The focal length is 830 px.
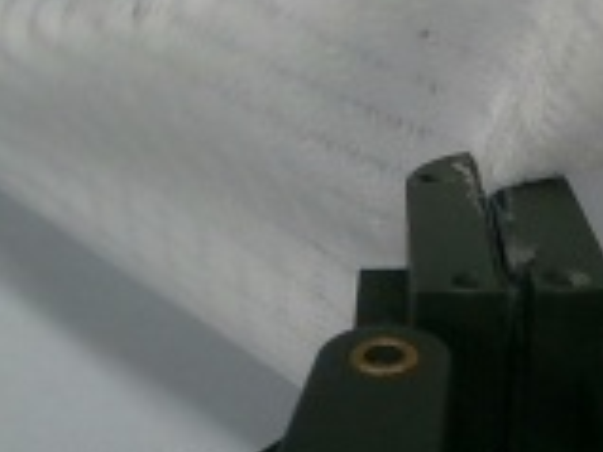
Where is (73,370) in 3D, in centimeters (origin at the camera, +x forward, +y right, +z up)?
(20.5, -5.2, -3.4)

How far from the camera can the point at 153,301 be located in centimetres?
20.7

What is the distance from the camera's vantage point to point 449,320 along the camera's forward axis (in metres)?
0.079

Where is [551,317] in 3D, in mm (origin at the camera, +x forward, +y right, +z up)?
(77, 24, -9)

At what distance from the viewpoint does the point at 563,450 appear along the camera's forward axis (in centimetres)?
7.9

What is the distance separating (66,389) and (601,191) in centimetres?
13.2

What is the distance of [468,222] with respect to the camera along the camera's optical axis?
0.092 m

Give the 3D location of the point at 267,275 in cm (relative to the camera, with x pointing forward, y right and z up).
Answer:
(16.5, -0.6, -1.0)

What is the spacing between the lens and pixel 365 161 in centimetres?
14.7

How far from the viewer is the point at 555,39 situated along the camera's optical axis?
128 millimetres

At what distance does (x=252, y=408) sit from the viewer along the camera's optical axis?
0.184 metres

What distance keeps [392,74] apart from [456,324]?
0.075 m

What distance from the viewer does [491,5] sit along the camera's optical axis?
134mm

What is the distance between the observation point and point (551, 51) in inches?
5.06
